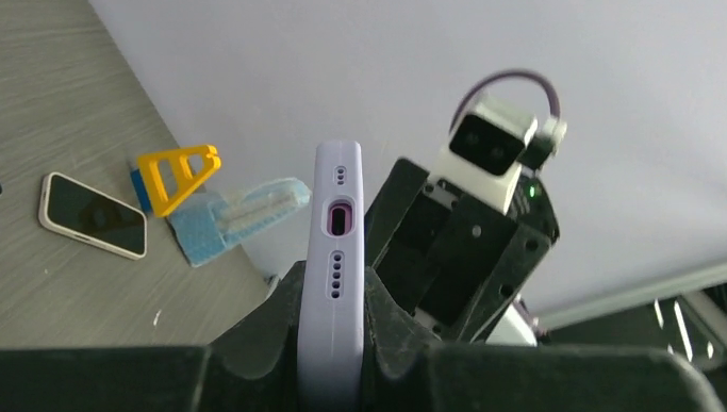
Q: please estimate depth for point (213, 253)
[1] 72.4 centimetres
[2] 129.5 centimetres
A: [1] 72.4 centimetres
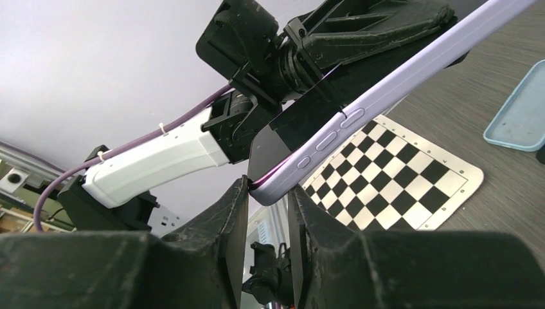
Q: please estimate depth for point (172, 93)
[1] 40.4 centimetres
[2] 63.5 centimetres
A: [2] 63.5 centimetres
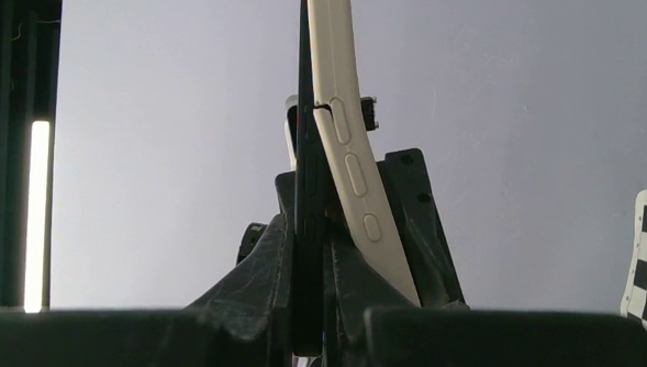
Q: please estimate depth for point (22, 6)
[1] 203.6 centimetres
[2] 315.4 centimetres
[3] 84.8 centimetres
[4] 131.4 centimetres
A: [1] 203.6 centimetres
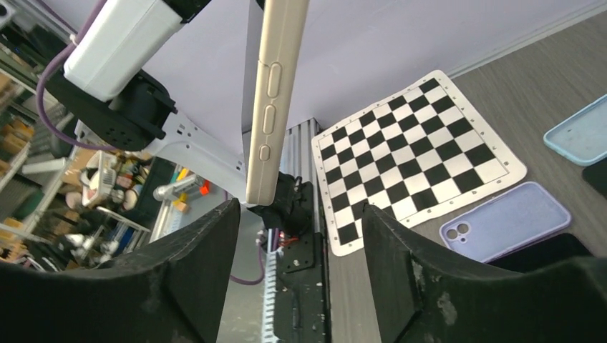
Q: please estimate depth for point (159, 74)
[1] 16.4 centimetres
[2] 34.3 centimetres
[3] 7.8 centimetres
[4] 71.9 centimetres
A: [4] 71.9 centimetres
